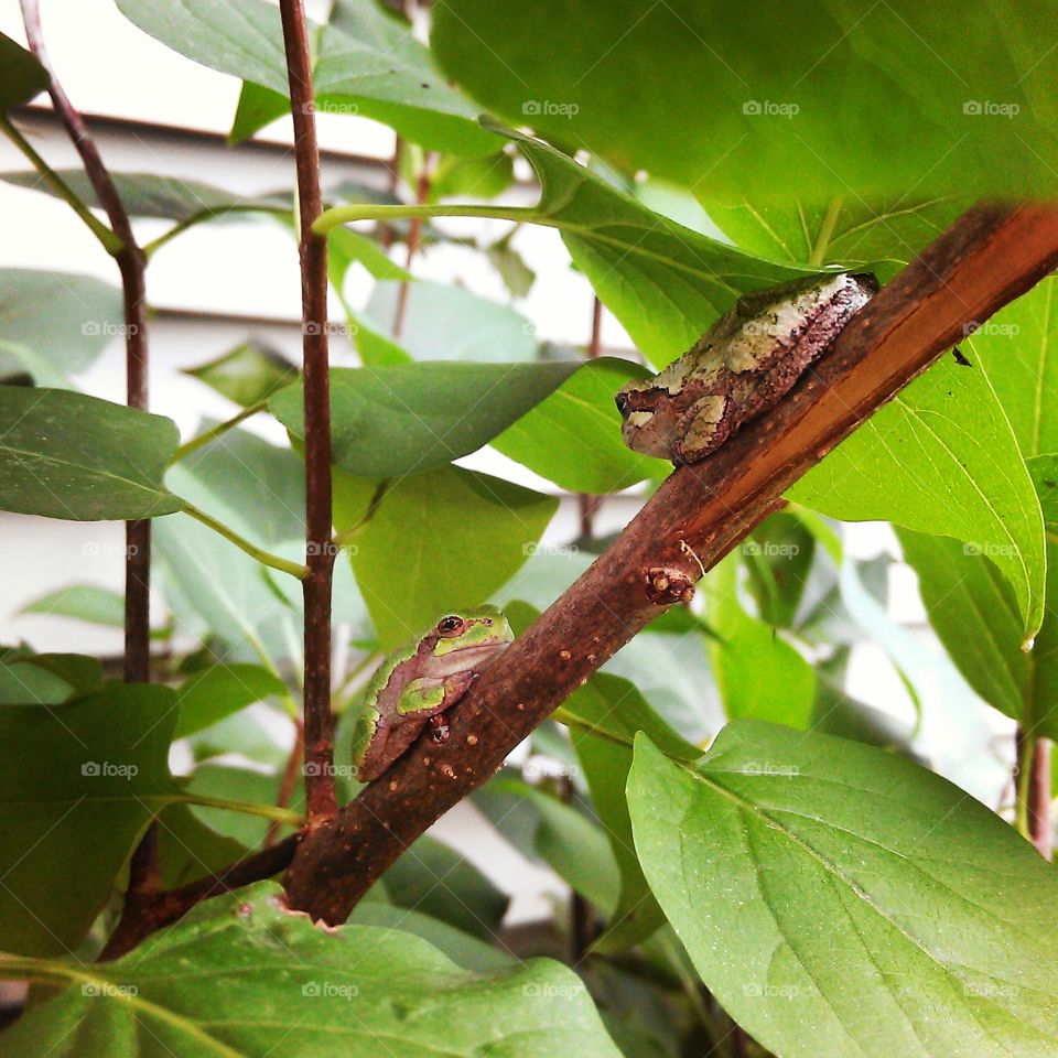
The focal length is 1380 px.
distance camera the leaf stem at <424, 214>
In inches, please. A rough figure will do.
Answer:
8 inches
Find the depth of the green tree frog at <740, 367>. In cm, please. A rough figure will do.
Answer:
20 centimeters
